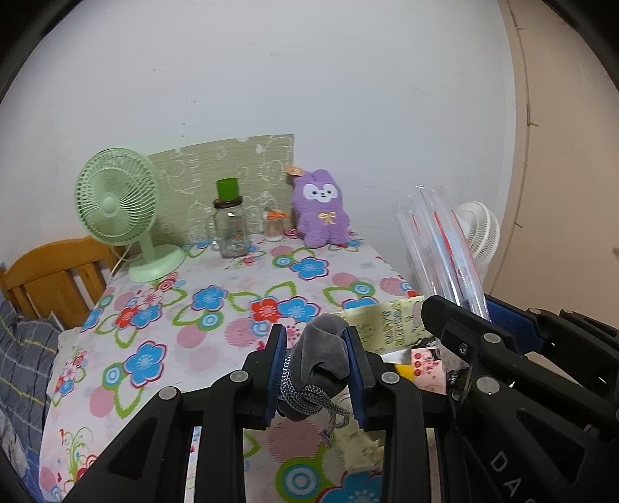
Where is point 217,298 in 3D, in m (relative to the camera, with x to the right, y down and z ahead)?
(-0.182, 0.054, 0.431)

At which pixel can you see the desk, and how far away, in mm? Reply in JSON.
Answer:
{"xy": [217, 310], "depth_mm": 403}

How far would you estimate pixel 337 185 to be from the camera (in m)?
0.70

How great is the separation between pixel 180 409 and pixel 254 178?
2.133ft

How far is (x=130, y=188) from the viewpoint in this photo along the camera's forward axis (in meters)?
0.34

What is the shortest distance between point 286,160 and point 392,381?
0.66m

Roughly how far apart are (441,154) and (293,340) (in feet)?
2.72

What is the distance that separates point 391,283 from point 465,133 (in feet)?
2.50

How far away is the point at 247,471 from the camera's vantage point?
178 mm

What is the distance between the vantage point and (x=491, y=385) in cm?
4.4

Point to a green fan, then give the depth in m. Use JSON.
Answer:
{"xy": [120, 205], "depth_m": 0.344}

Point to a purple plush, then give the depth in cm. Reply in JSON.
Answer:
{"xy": [321, 213], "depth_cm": 58.7}

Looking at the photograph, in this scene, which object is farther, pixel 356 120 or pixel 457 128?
pixel 457 128

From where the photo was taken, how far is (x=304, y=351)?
100 millimetres

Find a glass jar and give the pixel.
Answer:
(230, 228)

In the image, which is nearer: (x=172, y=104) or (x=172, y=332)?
(x=172, y=332)

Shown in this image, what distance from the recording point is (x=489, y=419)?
0.04 m

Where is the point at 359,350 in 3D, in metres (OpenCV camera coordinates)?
(0.020, 0.034, 0.097)

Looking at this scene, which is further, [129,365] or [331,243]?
[331,243]

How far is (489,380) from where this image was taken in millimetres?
45

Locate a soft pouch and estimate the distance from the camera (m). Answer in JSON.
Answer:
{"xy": [323, 358], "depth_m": 0.098}

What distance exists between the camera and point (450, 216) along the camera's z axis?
0.11 meters
